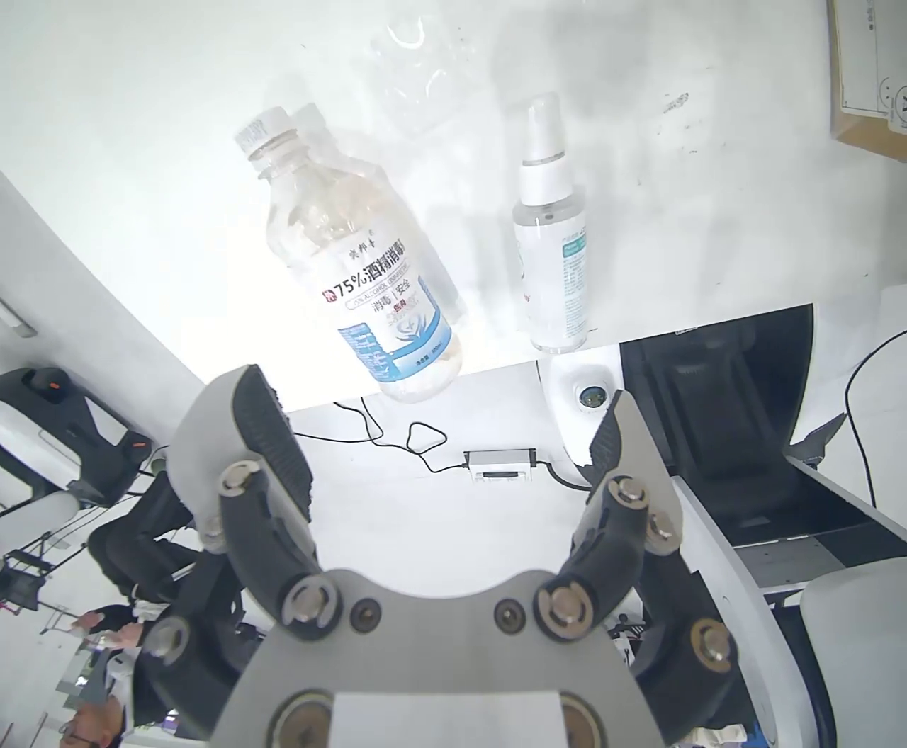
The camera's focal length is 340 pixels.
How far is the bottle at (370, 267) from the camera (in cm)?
18.4
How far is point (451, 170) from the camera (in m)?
0.195
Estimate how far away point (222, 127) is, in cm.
18.9
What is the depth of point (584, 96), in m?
0.164
